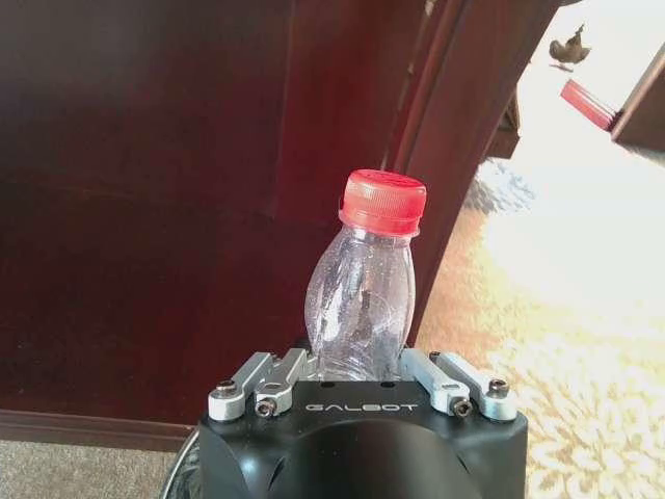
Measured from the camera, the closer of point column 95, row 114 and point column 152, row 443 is point column 152, row 443.
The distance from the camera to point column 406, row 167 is 33 cm.
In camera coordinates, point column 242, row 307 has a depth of 62 cm.
